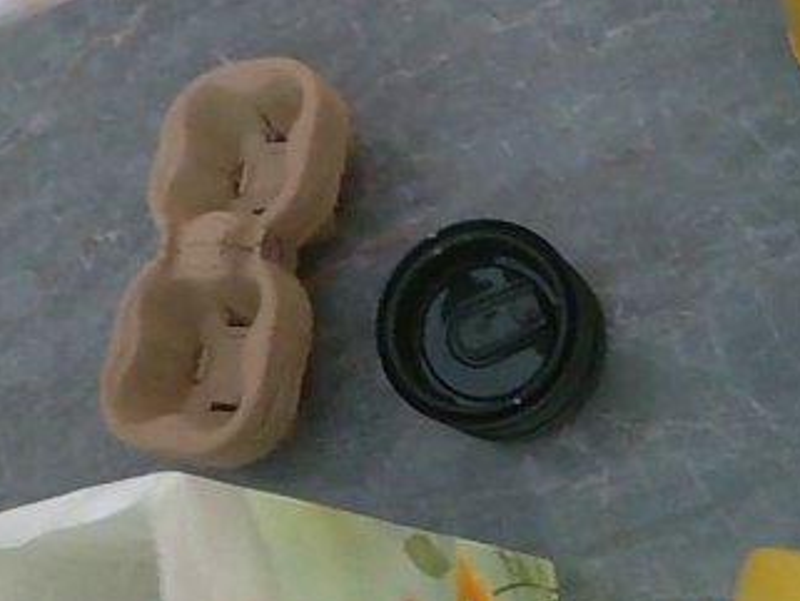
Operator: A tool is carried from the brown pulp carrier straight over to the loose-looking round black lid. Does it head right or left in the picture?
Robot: right
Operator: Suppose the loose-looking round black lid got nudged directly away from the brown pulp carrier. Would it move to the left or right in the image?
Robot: right
